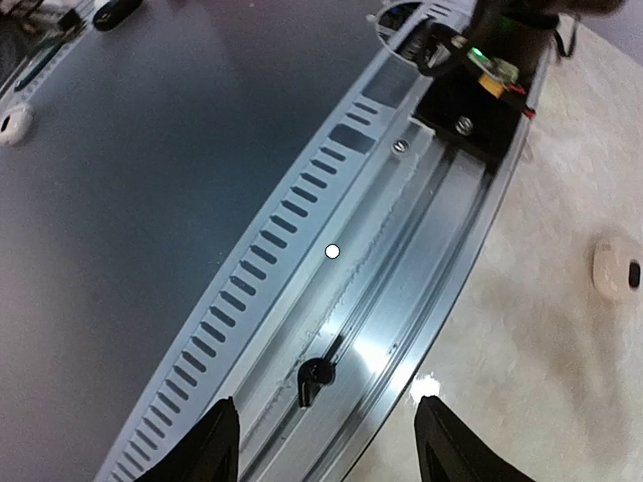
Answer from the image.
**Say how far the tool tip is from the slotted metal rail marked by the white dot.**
It's 11.5 centimetres.

